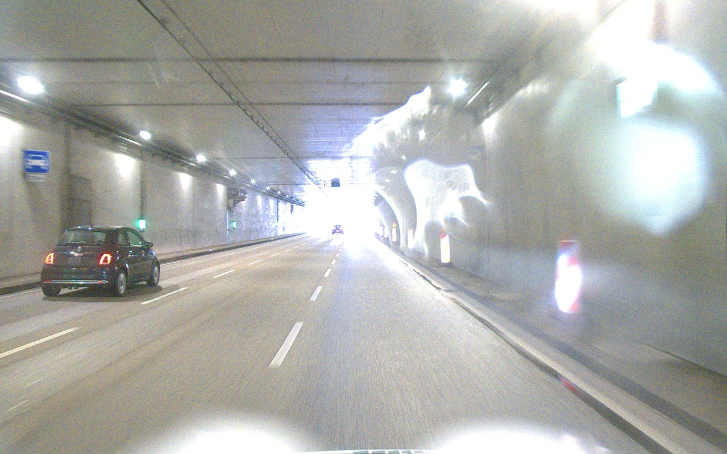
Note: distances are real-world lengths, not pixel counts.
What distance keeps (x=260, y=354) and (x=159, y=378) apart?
1.40 metres

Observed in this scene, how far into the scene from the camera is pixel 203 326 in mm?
9454

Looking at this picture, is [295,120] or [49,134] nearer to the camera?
[49,134]

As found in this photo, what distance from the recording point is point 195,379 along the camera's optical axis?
6.27m

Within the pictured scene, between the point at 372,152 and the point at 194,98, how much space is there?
1499 centimetres

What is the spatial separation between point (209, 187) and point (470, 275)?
23.9 m

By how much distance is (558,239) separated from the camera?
35.7ft

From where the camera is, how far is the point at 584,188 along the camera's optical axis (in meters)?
9.62

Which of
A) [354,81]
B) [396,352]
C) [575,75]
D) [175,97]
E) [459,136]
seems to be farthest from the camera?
[459,136]

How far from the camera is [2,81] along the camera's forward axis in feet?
50.4

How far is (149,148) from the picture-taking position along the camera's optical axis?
87.5ft

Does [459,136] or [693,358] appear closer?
[693,358]

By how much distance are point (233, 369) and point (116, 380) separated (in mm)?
1203

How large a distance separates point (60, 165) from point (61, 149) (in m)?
0.49

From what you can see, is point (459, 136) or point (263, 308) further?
point (459, 136)

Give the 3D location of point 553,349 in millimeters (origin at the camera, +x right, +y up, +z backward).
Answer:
(2349, -1538, -7819)

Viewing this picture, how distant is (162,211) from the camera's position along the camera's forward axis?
92.9 ft

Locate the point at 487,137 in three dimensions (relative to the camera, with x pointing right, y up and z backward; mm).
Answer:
(3183, 2197, -16461)

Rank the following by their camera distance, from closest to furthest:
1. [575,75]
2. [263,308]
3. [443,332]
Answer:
[443,332]
[575,75]
[263,308]

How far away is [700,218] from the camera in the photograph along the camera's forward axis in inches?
251

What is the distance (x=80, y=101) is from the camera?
708 inches

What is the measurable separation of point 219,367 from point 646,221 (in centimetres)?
538

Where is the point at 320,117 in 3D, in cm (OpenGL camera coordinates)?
(-173, 353, -2139)
